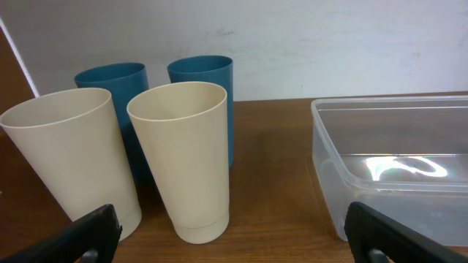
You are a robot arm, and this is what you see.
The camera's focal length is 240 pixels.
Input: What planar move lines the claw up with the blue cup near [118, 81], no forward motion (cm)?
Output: left by 13.8, then up by 0.3
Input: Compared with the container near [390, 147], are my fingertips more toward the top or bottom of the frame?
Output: bottom
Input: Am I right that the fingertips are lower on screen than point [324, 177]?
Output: yes
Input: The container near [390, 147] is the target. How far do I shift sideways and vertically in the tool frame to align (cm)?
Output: right by 25.1, then down by 11.6
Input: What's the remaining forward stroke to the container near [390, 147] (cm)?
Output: 25.9
